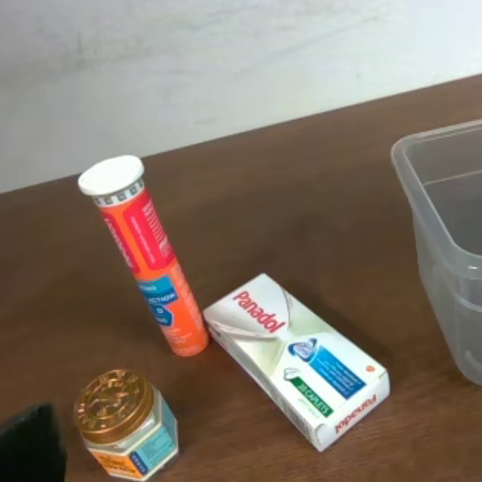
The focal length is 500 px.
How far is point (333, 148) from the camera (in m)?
0.53
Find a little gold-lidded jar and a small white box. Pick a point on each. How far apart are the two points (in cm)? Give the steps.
Little gold-lidded jar: at (125, 418), depth ≈ 24.3 cm
Small white box: at (323, 379), depth ≈ 26.7 cm
Gap across the image ≈ 9.8 cm
Depth gap = 26.7 − 24.3 = 2.4 cm
Straight-line distance = √(gap across the image² + depth gap²) = √(9.8² + 2.4²) = 10.1 cm
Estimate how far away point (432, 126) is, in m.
0.53
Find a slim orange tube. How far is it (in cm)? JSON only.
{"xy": [111, 181], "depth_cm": 25.5}
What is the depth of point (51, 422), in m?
0.09
